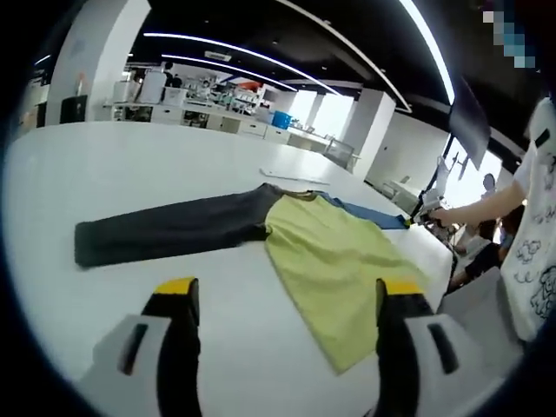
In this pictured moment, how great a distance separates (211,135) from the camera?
0.803 m

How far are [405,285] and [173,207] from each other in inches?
12.96

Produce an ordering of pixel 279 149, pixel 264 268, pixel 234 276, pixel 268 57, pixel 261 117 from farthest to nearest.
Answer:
pixel 268 57 → pixel 261 117 → pixel 279 149 → pixel 264 268 → pixel 234 276

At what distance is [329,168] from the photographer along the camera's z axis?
1.037 meters

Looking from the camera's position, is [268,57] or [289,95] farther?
[289,95]

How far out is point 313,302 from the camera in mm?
210

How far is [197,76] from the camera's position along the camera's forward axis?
4.688m

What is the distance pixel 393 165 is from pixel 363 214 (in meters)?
5.012

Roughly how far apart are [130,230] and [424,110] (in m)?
5.733

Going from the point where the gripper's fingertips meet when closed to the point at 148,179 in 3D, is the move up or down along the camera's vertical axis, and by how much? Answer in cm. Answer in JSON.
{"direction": "up", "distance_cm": 10.1}

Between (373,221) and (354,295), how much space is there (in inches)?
14.28

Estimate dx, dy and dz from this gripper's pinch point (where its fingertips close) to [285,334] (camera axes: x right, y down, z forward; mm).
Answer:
(2, 92, 37)

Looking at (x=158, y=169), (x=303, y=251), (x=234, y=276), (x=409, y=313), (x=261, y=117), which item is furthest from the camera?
(x=261, y=117)

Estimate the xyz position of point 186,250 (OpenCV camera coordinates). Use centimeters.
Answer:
(-13.3, 6.4, 21.2)

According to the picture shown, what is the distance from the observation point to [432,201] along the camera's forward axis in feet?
1.658

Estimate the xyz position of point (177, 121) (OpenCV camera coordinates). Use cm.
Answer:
(-132.7, -99.7, 178.6)

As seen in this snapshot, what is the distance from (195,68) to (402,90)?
21.235ft

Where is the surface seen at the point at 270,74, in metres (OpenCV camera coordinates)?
(-0.590, -4.889, 5.695)

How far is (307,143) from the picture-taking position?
3.241m

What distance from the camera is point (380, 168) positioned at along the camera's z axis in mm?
4864

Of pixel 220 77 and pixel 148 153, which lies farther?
pixel 220 77

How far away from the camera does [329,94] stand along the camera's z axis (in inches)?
221.68

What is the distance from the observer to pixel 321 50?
3076 millimetres

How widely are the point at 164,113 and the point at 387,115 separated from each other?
5037mm

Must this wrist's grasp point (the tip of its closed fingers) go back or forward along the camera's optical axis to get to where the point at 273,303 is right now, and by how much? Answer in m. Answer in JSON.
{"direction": "forward", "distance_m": 0.070}

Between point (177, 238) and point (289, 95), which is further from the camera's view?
point (289, 95)

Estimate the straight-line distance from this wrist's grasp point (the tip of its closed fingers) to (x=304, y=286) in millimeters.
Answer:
126
